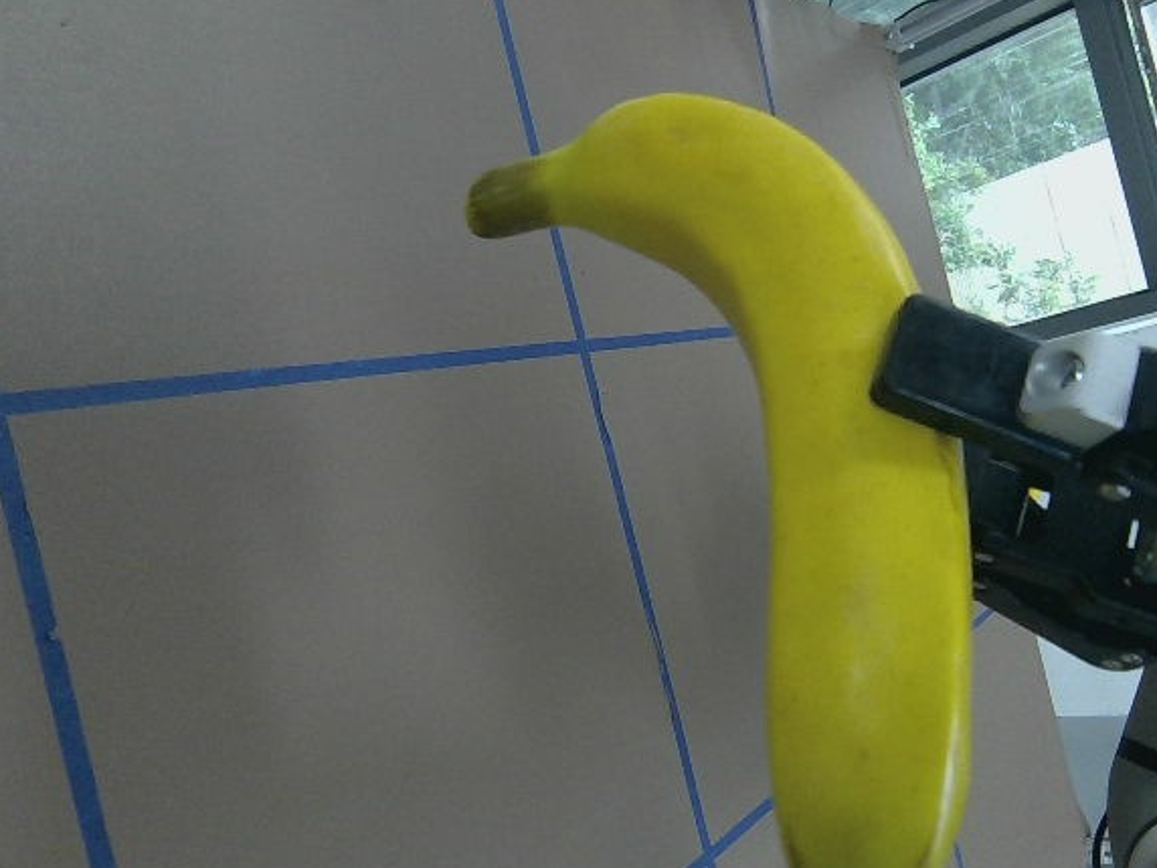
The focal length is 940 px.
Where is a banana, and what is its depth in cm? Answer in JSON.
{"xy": [696, 181], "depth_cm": 19.3}
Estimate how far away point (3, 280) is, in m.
0.42
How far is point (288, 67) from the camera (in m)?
0.55
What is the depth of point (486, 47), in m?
0.68
